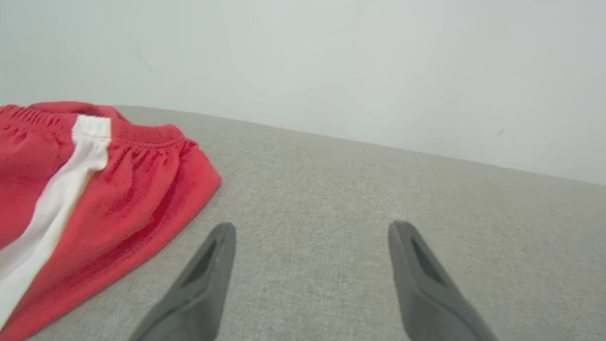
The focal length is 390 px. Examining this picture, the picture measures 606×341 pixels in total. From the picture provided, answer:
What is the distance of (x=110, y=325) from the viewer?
193 millimetres

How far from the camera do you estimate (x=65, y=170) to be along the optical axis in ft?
0.728

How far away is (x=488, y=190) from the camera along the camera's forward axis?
0.390m

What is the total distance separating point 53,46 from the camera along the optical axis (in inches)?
24.85

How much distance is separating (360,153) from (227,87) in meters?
0.297

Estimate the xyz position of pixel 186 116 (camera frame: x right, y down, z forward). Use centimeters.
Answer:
(-14.3, -6.4, 48.1)

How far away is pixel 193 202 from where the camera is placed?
0.277 m

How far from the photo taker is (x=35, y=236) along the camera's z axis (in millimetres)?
189

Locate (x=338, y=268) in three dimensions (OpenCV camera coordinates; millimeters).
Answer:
(23, 65, 247)

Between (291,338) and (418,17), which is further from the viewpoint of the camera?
(418,17)

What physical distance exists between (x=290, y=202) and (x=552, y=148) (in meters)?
0.527

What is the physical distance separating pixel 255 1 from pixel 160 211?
0.421 m

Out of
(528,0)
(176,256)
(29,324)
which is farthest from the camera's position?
(528,0)

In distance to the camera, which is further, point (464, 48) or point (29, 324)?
point (464, 48)

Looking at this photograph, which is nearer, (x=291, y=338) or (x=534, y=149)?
(x=291, y=338)

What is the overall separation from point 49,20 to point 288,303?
24.98 inches

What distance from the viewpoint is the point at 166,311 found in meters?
0.074

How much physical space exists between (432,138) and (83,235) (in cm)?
55.2

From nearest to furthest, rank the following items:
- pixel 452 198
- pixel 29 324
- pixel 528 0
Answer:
pixel 29 324 → pixel 452 198 → pixel 528 0

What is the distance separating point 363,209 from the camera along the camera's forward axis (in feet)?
1.024

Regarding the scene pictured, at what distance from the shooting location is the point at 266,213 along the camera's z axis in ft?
0.949

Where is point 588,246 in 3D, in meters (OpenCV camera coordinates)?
(0.248, 0.065, 0.315)

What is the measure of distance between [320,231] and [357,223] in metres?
0.033
